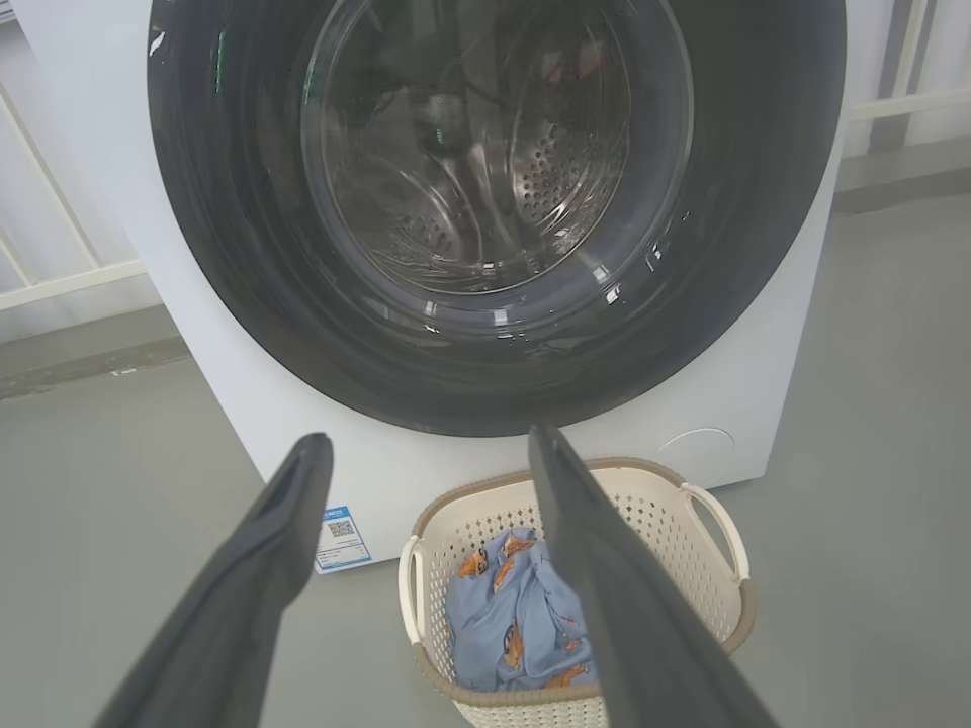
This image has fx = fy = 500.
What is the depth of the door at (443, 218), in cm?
36.8
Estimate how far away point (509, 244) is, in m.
0.461
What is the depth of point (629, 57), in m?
0.371
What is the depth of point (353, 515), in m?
0.563
